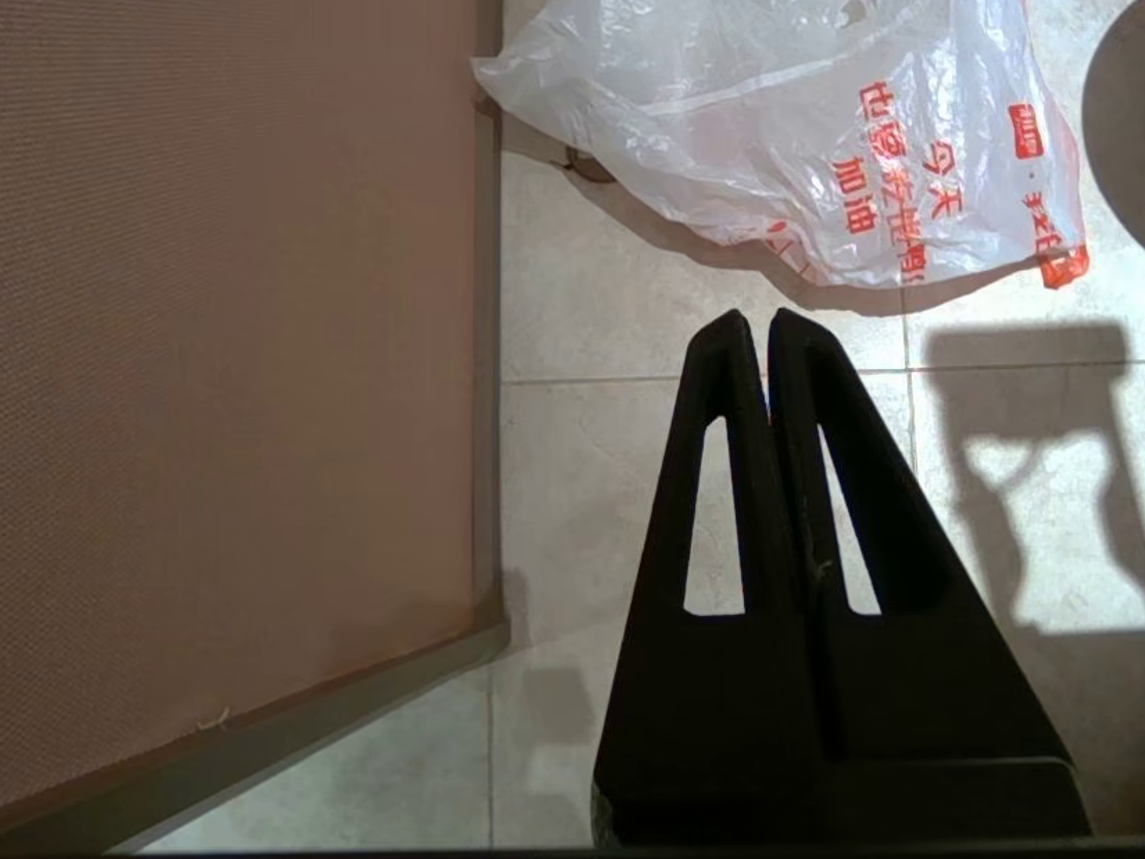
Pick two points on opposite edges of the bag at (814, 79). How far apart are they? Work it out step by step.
Physical span ≈ 37.8 cm
Edge pixels: (478, 79), (1041, 79)
Apparent span = 1041 - 478 = 563 px
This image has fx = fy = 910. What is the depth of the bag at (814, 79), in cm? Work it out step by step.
Distance from the camera = focal length * physical span / apparent span = 910 * 37.8 / 563 = 61.1 cm
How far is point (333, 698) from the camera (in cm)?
40.5
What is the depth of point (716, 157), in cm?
62.5
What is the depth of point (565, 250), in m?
0.696
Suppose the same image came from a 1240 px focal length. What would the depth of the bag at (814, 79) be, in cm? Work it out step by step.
Distance from the camera = focal length * physical span / apparent span = 1240 * 37.8 / 563 = 83.3 cm
